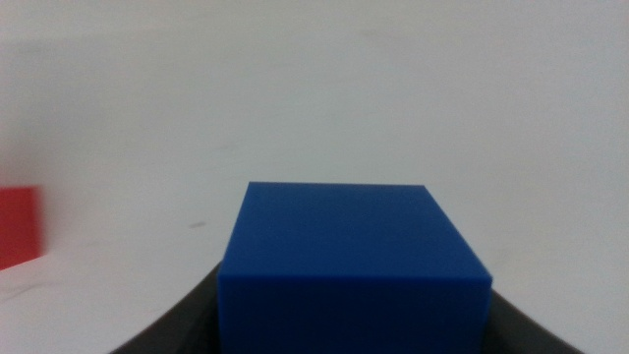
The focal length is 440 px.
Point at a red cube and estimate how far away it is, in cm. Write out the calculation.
Pixel: (20, 228)
Edge pixels: (22, 186), (22, 263)
Size in pixels = 263 - 186 = 77 px
Physical size ≈ 5.0 cm
Depth = focal length × physical size / size in pixels = 440 × 5.0 / 77 = 28.6 cm
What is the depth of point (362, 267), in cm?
10.1
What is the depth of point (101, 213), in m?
0.308
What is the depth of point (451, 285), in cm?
10.0
